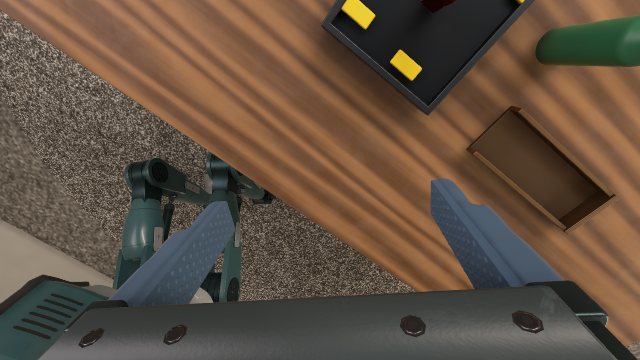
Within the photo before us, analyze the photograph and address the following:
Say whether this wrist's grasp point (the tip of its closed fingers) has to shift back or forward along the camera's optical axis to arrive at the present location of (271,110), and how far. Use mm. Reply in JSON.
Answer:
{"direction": "forward", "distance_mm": 300}

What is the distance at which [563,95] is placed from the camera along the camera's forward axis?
410 millimetres

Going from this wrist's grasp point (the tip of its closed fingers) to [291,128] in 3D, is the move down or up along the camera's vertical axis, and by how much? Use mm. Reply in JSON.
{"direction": "up", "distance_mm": 102}

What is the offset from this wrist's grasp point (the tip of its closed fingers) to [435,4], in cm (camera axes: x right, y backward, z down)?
(12.9, -16.1, -21.6)

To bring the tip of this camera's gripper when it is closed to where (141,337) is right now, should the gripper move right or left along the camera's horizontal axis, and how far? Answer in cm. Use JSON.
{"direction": "left", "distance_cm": 4.3}

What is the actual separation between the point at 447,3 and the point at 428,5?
1.86 inches

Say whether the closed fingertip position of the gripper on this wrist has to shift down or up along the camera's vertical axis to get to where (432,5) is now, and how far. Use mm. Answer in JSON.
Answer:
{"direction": "up", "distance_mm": 220}

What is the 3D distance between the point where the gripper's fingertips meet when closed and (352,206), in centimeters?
36.6

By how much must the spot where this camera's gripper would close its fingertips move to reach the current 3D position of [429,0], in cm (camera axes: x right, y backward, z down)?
(12.3, -16.4, -22.2)

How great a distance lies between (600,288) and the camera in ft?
1.781

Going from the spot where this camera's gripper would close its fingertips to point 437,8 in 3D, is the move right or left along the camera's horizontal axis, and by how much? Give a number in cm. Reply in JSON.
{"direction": "right", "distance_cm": 13.3}

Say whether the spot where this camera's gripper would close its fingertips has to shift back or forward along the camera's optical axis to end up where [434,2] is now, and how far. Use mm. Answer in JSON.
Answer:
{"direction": "forward", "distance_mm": 159}

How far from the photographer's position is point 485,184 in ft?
1.558

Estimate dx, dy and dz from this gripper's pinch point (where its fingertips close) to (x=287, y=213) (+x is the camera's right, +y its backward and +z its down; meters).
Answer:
(-0.175, -1.287, 0.162)

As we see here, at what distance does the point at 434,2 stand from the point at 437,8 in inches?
0.43

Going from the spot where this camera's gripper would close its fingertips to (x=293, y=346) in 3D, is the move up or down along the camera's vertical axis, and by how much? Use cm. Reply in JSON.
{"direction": "down", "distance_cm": 1.8}

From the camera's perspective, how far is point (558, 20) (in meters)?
0.373

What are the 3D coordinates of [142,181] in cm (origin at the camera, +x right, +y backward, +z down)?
(-59.0, -90.9, 0.5)

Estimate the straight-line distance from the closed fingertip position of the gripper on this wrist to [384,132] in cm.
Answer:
33.1
